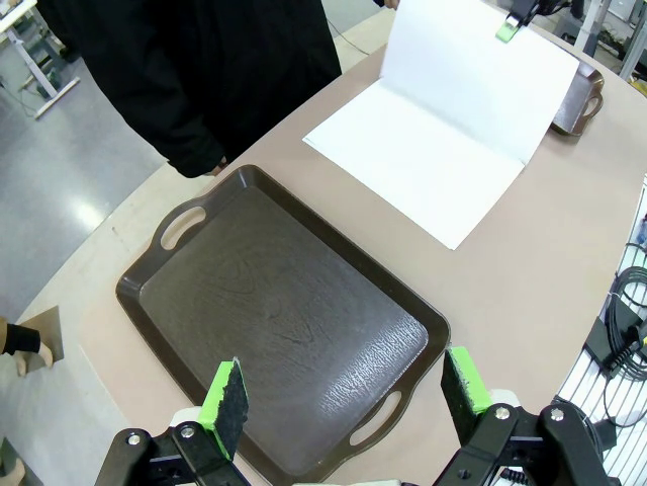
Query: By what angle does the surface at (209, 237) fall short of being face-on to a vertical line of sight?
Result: 1 deg
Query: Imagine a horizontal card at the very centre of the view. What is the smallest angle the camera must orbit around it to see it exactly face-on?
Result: 25 deg
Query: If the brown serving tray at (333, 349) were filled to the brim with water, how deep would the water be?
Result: 19 millimetres
